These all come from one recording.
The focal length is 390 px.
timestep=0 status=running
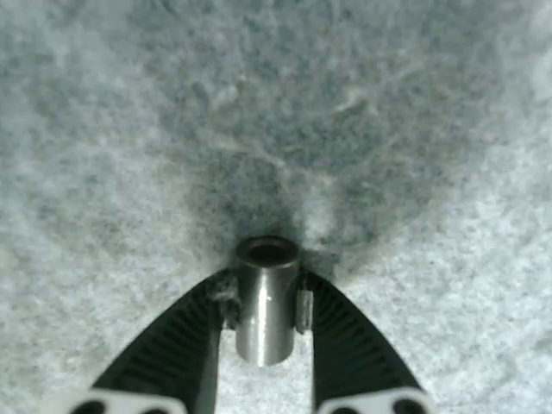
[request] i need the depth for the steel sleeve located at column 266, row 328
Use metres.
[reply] 0.114 meters.
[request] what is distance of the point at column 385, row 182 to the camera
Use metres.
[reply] 0.128 meters.
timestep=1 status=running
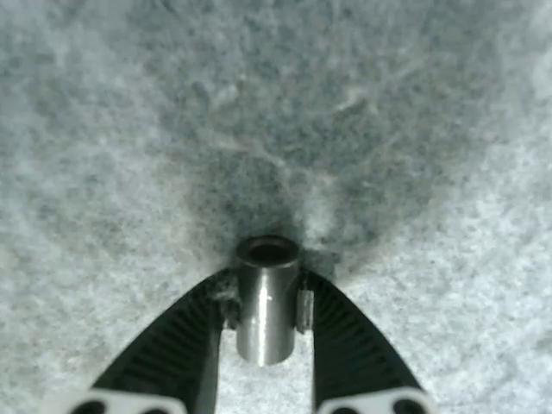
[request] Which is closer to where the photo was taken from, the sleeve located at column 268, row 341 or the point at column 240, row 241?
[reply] The sleeve located at column 268, row 341.
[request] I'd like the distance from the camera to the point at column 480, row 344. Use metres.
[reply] 0.156 meters.
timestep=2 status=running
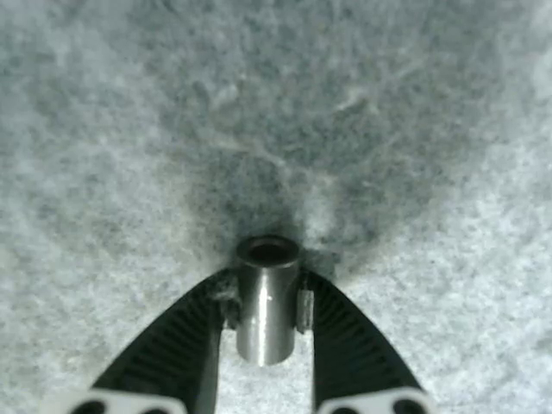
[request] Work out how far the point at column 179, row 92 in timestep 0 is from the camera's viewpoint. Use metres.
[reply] 0.117 meters.
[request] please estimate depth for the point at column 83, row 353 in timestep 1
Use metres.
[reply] 0.165 meters.
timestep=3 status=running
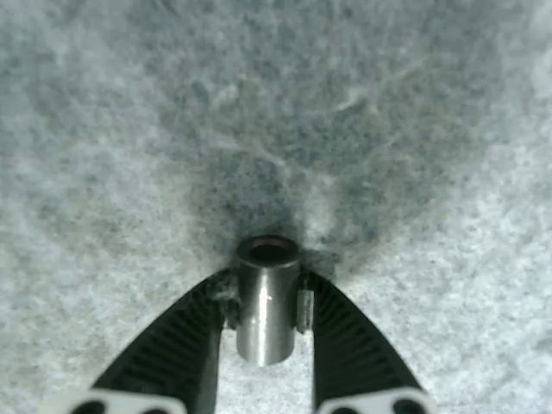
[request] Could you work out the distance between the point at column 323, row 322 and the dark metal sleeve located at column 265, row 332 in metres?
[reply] 0.018 meters.
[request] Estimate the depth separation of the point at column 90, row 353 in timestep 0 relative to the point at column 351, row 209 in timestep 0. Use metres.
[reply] 0.033 meters.
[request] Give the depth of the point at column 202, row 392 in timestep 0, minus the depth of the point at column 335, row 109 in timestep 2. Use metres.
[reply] -0.026 meters.
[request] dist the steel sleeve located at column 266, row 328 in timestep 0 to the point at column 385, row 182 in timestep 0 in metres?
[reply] 0.060 meters.
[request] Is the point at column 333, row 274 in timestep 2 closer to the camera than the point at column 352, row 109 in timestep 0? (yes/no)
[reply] No.
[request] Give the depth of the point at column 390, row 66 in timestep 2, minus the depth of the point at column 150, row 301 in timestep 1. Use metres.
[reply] -0.039 meters.
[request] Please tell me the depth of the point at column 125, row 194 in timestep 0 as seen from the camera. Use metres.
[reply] 0.132 meters.
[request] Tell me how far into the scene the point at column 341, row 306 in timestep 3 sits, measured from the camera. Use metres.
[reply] 0.106 meters.
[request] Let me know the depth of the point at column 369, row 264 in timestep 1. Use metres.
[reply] 0.142 meters.
